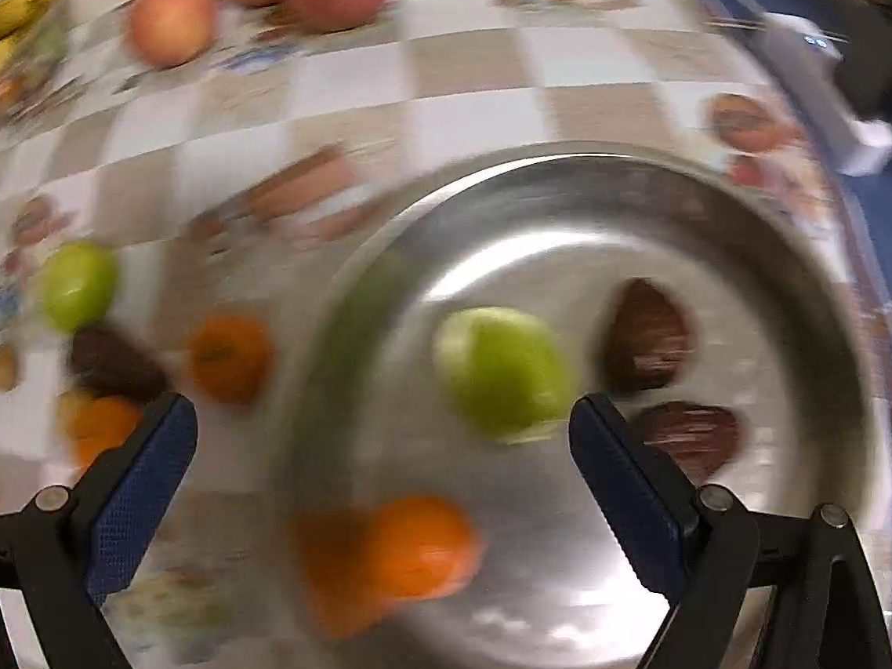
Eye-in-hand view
Does dragging the steel plate @ (774, 236) leftward take it away from the middle of the image? No
Which edge of the image, right or left, should be trimmed inward to remove the green apple while keeping the dark fruit @ (116, 365)? Right
If one person said the dark fruit @ (116, 365) is left of the green apple and another said the green apple is left of the dark fruit @ (116, 365), which claim would be wrong, the second claim or the first claim? The second claim
